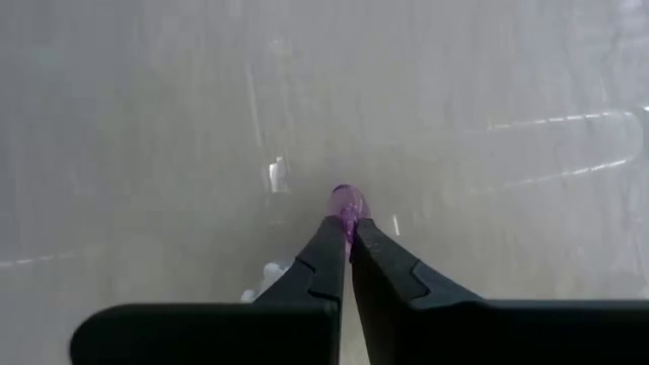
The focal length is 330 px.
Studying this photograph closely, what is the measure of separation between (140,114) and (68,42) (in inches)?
1.50

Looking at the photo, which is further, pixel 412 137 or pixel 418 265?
pixel 412 137

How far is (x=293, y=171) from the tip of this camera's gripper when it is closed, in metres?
0.033

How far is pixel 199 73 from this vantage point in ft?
0.399

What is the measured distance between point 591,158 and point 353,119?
3.71 inches

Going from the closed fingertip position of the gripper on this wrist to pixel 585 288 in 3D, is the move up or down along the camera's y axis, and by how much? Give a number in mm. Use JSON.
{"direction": "down", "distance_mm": 22}

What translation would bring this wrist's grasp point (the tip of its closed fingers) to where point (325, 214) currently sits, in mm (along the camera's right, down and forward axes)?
(-10, -7, 12)

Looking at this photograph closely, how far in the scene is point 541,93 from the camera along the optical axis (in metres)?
0.127

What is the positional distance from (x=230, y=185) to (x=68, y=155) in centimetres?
5.9

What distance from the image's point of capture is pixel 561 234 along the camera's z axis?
12.4cm

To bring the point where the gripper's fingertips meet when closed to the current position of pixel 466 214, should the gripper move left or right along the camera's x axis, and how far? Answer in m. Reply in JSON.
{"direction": "right", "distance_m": 0.043}

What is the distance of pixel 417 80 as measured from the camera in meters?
0.125

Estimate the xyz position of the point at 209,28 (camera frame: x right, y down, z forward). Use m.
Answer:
(-0.043, -0.057, 0.123)

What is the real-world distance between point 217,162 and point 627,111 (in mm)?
160

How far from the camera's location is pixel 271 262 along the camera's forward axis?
119 mm

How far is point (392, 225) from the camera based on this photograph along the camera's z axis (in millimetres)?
122

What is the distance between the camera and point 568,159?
12.6cm

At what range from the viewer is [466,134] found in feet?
0.410

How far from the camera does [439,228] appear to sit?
123 millimetres

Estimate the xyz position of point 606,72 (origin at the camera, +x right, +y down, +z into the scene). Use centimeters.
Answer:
(11.2, -4.3, 12.9)

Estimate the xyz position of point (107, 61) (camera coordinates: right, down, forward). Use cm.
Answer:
(-7.9, -4.5, 12.1)

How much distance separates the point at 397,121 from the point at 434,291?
7.6 cm

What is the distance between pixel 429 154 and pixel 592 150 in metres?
0.065

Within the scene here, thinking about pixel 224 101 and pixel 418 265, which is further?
pixel 224 101

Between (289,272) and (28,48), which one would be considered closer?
(289,272)
